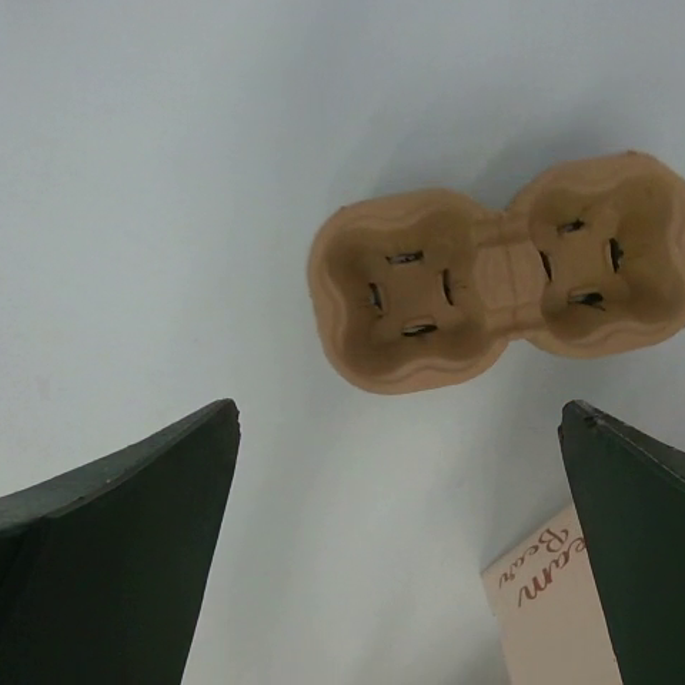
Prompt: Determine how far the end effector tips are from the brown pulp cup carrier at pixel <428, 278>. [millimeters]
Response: 200 millimeters.

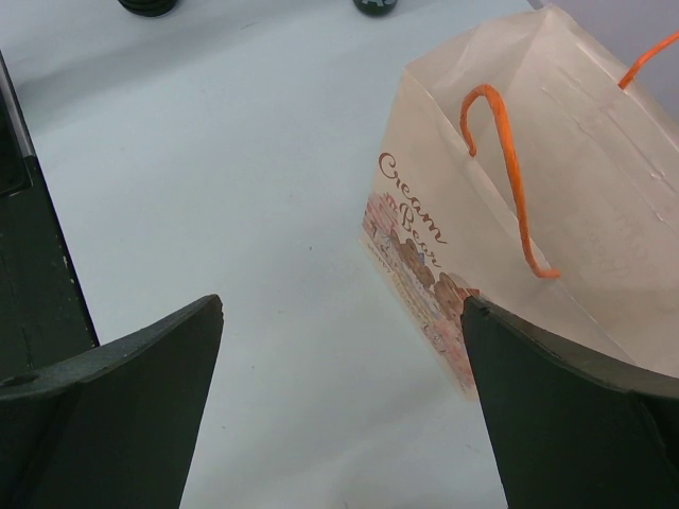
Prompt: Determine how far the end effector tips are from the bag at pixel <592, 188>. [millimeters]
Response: 248 millimeters.

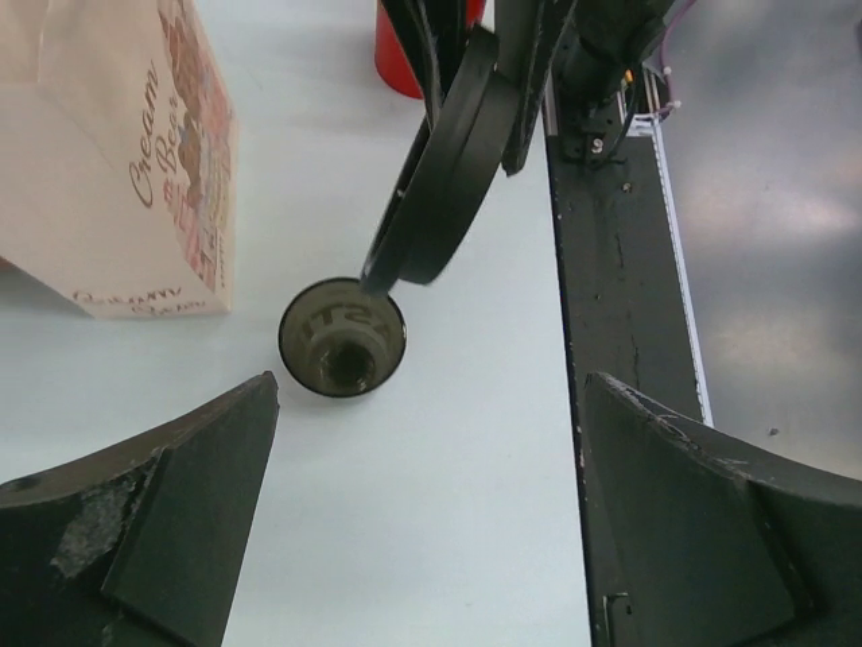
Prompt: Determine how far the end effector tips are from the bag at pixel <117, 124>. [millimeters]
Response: 229 millimeters.

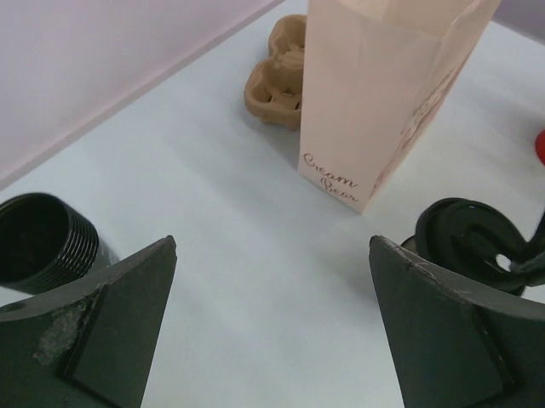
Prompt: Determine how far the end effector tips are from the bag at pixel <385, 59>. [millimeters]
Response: 187 millimeters.

